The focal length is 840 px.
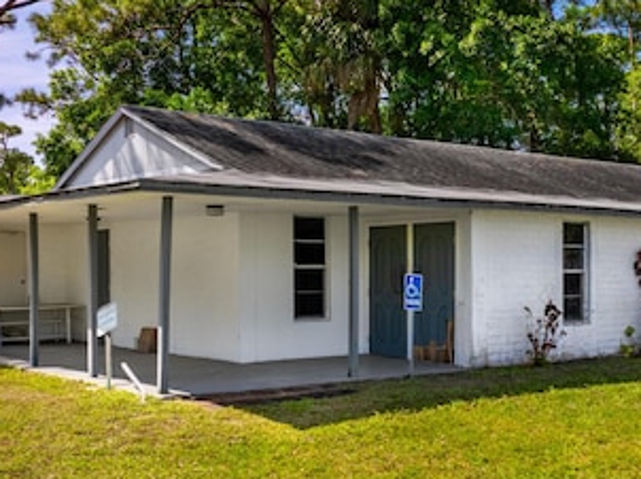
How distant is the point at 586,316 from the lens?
13.0 meters

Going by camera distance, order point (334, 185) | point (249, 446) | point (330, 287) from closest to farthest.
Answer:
point (249, 446) < point (334, 185) < point (330, 287)

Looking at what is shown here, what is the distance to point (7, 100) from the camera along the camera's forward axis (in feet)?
103

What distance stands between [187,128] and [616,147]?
62.6 ft

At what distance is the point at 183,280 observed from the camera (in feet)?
45.9

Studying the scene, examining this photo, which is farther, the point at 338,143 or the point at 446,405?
the point at 338,143

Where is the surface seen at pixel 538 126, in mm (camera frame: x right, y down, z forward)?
(6738, -3494, 25865)

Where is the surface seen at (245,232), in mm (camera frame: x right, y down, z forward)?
(-1064, -85, 12465)

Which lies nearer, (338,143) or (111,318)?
(111,318)

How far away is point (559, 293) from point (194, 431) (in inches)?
272

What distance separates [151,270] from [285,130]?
11.0ft

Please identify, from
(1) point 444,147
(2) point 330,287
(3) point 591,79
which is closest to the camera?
(2) point 330,287

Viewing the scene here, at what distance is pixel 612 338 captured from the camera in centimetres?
1320

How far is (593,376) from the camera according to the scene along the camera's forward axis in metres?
10.7

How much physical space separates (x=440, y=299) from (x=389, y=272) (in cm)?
121

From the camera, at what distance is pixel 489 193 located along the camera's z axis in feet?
43.0

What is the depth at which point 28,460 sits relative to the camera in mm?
6882

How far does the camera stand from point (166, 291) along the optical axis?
967 cm

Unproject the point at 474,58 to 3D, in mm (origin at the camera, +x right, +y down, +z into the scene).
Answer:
(4467, -5190, 24492)

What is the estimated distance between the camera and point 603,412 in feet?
26.9

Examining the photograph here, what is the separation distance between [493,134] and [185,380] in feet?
58.7

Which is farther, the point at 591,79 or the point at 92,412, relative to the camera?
the point at 591,79

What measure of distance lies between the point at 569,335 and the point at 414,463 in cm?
702
